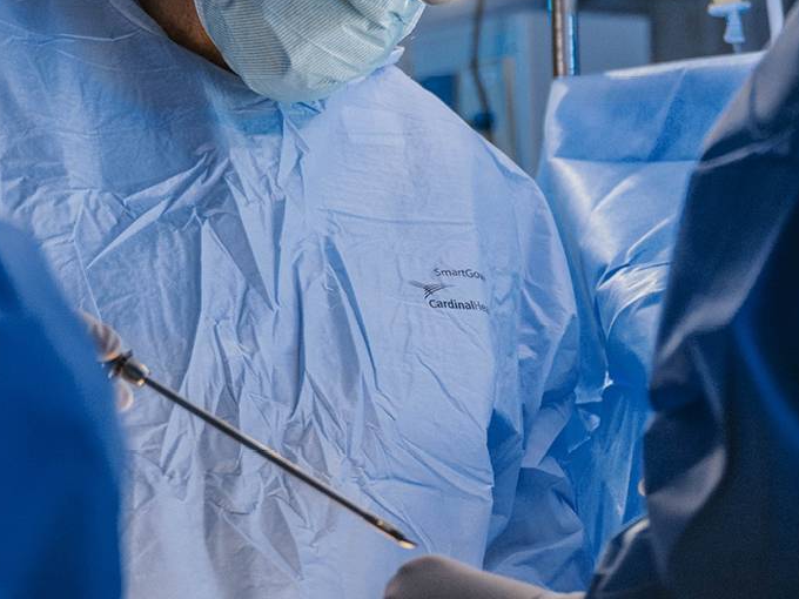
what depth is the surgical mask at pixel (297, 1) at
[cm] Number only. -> 144
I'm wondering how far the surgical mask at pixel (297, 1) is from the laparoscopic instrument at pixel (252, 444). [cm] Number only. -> 33
